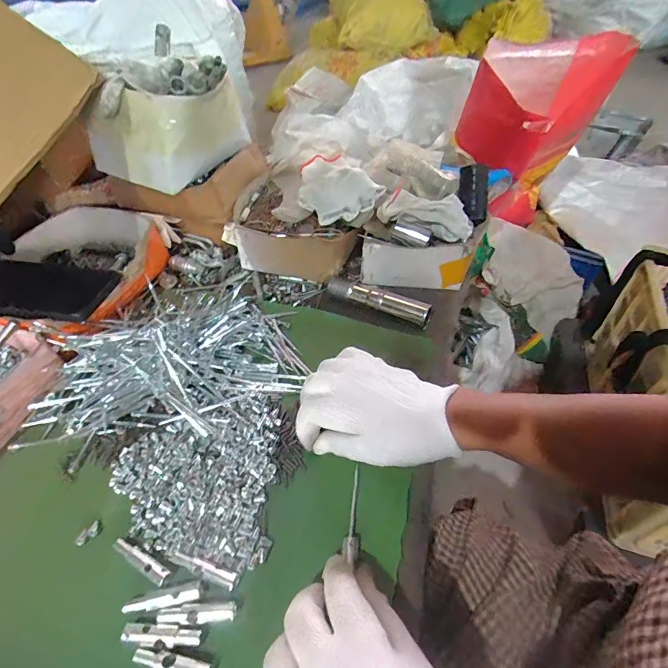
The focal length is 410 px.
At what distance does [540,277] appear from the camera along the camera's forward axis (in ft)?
3.30

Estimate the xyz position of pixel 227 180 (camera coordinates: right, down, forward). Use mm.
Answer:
(-128, -184, 490)

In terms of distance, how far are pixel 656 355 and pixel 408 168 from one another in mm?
476

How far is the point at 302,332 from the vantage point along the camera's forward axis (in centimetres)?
44.2

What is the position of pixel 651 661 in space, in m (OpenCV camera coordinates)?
(0.159, 0.164, 0.204)

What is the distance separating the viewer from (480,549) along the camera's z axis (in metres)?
0.40

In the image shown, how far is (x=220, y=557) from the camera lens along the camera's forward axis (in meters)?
0.29

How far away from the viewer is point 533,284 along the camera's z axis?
3.297ft

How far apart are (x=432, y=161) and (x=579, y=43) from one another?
525mm

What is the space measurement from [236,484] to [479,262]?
74.4 cm

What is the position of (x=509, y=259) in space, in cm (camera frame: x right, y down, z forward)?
(41.9, -17.8, 97.2)

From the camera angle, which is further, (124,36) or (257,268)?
(124,36)

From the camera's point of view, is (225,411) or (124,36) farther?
(124,36)

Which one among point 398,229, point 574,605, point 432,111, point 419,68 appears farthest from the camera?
point 432,111

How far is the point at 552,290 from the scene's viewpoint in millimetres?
1019

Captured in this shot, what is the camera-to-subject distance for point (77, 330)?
1.298ft

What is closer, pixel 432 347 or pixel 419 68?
pixel 432 347

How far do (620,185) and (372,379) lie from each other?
1244 millimetres

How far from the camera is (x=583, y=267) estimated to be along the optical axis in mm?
1052

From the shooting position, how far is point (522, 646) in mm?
344

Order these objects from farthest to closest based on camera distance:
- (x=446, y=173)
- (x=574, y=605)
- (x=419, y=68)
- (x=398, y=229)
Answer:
(x=419, y=68), (x=446, y=173), (x=398, y=229), (x=574, y=605)

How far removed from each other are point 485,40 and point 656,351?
6.637 feet

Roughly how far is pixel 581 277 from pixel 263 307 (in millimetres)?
922
